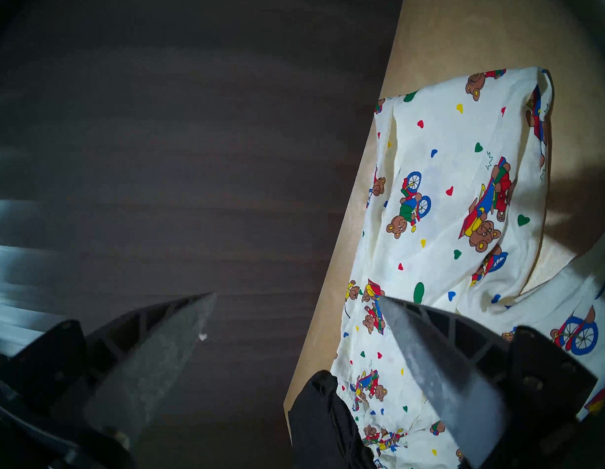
Looking at this photo, what's the depth of the cream pants at pixel (446, 209)? In m, please.
The camera is 0.231 meters from the cream pants at pixel (446, 209).
I'd like to know which is nearer the camera: the point at (375, 315) or the point at (481, 332).
It looks like the point at (481, 332) is nearer.
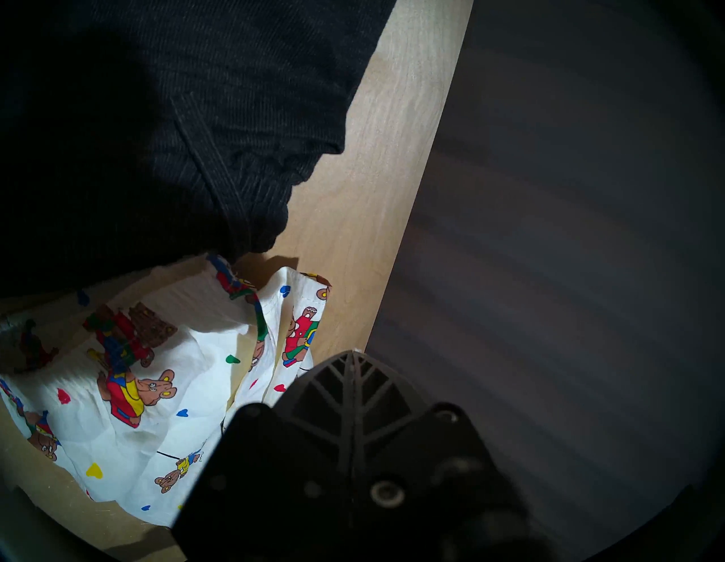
Looking at this photo, what's the depth of the point at (195, 305)? In m, please.
The camera is 0.107 meters from the point at (195, 305).
I'd like to know which is nearer the camera: the point at (494, 414) or the point at (609, 296).
It looks like the point at (609, 296) is nearer.
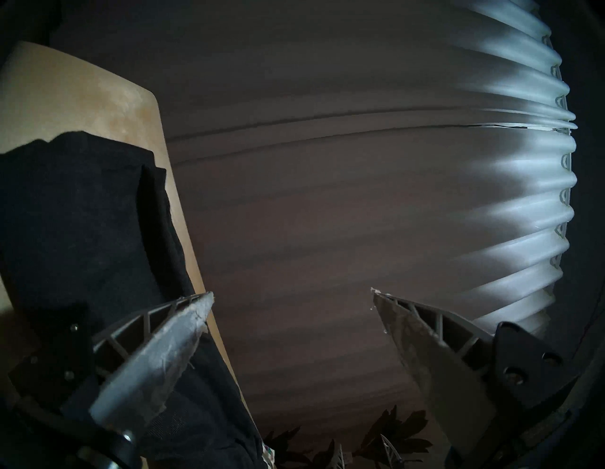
Looking at this photo, what's the depth of the point at (371, 125)? In m, please.
The camera is 0.844 meters from the point at (371, 125).
I'd like to know which is nearer the camera: the black pants at pixel (81, 213) or the point at (236, 52).
It looks like the black pants at pixel (81, 213) is nearer.
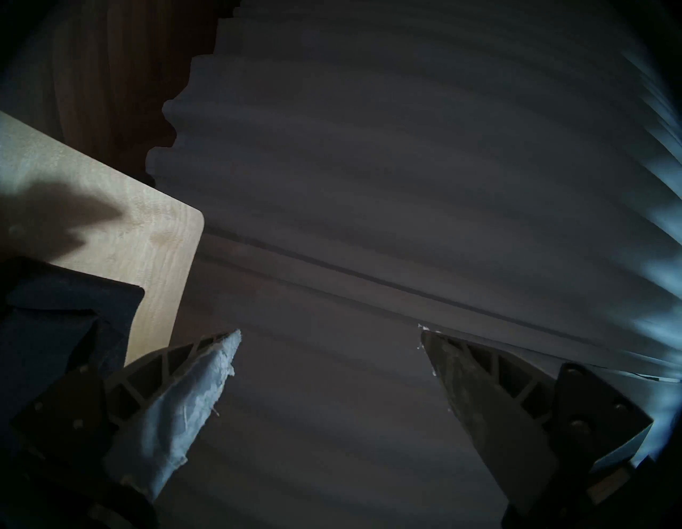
Looking at this photo, what's the depth of the point at (414, 155)? In m, please.
The camera is 0.770 meters from the point at (414, 155).
